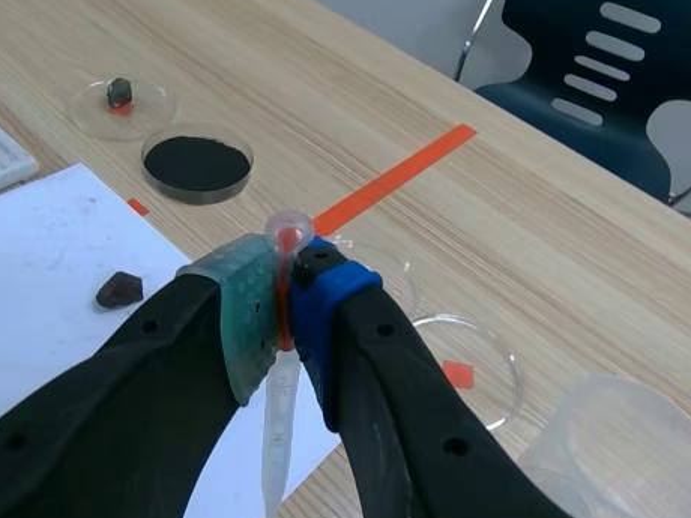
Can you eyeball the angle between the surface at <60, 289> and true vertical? About 90 deg
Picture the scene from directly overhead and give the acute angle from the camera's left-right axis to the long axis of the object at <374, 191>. About 49 deg
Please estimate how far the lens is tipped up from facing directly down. About 43 deg
